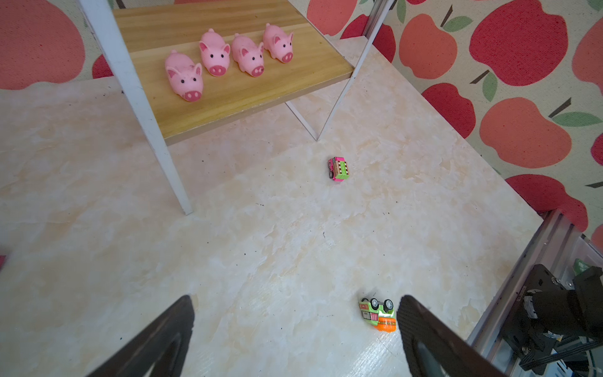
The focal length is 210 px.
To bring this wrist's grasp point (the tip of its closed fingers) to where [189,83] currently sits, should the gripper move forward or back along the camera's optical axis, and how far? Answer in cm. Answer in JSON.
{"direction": "forward", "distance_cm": 11.5}

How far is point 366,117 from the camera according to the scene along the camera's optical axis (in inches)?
21.00

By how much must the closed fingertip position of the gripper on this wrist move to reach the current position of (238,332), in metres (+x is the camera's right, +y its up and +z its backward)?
(-0.076, -0.132, -0.184)

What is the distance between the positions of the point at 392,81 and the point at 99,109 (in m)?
0.712

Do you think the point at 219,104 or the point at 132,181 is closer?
the point at 219,104

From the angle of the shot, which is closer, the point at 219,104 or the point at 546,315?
the point at 219,104

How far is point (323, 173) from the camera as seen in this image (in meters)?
0.425

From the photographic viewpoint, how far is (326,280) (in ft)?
1.093

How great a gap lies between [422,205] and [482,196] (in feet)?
0.604

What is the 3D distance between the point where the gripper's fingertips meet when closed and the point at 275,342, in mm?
241

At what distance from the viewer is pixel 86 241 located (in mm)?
284

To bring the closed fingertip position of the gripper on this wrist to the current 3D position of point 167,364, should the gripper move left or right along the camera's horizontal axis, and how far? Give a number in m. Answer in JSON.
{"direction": "left", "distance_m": 0.047}

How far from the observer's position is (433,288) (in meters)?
0.368

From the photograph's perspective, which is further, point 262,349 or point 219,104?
point 262,349

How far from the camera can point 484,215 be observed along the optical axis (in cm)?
47.5

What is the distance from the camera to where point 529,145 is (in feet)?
1.771

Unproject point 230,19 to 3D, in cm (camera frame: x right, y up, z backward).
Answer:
(-9.6, 22.3, -30.6)

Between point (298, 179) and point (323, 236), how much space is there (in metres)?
0.110

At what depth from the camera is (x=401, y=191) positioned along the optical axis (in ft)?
1.482

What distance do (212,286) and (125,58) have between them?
0.263 metres

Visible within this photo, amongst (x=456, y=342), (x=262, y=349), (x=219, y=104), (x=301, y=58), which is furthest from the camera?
(x=301, y=58)

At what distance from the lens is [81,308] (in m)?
0.253

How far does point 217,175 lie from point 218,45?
19.5 cm

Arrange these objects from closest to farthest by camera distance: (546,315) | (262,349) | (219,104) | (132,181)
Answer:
(219,104)
(262,349)
(132,181)
(546,315)

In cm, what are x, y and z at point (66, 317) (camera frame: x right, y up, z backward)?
(-26.9, -14.6, -24.6)

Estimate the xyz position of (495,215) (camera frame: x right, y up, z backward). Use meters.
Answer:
(0.457, -0.067, -0.484)

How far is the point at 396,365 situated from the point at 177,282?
327mm
